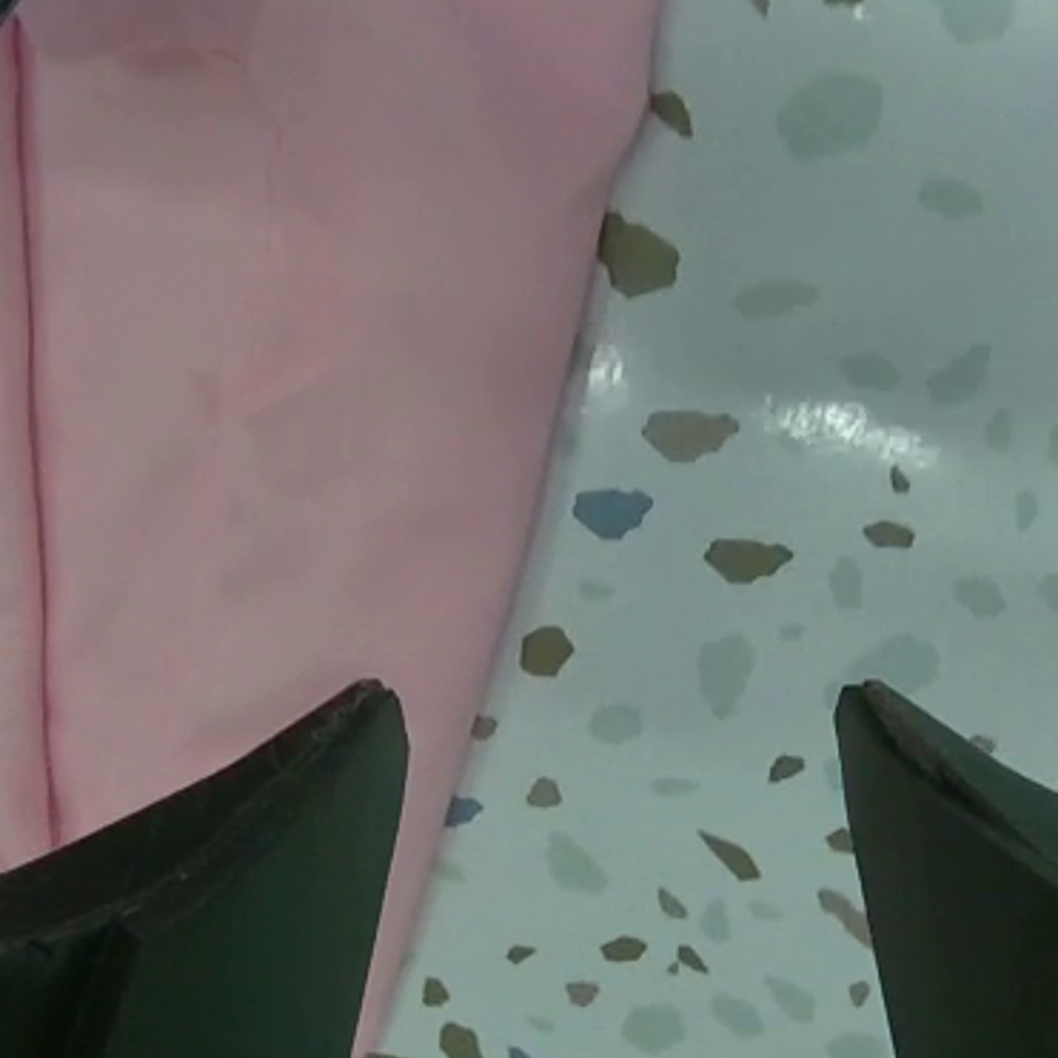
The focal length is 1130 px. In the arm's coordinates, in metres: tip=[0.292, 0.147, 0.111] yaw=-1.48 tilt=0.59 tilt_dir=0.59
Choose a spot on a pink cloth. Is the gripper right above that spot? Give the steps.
Pink cloth: at (132, 420)
Spot straight below the gripper: (768, 490)
Gap right in the image ~ -0.162 m
Gap up in the image ~ 0.005 m
Image right, in the arm's axes = (cos(yaw), sin(yaw)) = (cos(-1.48), sin(-1.48)) = (0.091, -0.996)
Image up, in the arm's axes = (-sin(yaw), cos(yaw)) = (0.996, 0.091)
Move = gap right * image right + gap up * image up = -0.162 * (0.091, -0.996) + 0.005 * (0.996, 0.091) = (-0.010, 0.162) m
New position = tip + move = (0.292, 0.147) + (-0.010, 0.162) = (0.282, 0.309) m
Length of the move = sqrt((-0.010)**2 + 0.162**2) = 0.162 m
Lined up (within 0.02 m)? 0.162 >= 0.02, so no
